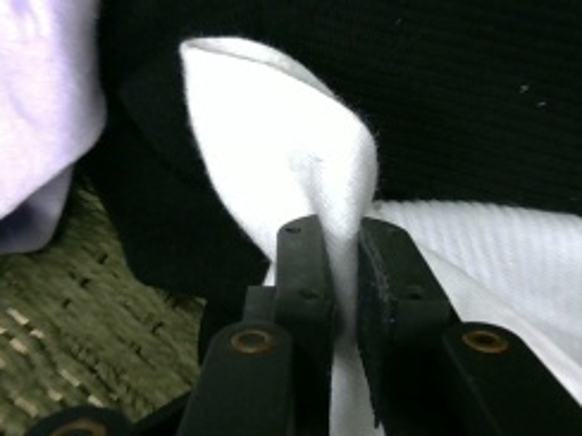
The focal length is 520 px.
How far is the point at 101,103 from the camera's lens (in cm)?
13.1

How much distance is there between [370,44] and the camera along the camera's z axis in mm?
138

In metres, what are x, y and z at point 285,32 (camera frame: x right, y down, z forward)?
(-0.002, -0.050, 0.140)

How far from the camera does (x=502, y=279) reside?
116 mm

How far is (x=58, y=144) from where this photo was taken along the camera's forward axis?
0.415 ft

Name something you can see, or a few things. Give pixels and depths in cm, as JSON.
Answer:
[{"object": "white sock", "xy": [313, 167], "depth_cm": 10.6}]

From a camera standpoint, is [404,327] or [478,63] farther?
[478,63]

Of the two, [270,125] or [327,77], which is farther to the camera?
[327,77]

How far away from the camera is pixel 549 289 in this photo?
0.372 feet

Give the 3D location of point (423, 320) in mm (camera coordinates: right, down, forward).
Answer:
(19, 15, 75)

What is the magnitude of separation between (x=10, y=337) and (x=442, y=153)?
0.136 m

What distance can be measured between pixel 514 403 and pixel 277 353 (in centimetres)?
2.9

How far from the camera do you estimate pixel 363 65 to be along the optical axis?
13.9 centimetres

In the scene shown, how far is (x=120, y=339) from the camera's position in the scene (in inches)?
6.70

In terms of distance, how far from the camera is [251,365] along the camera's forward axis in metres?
0.065

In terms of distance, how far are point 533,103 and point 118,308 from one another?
13.7cm

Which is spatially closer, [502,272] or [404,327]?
[404,327]

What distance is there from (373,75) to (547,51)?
4.3cm
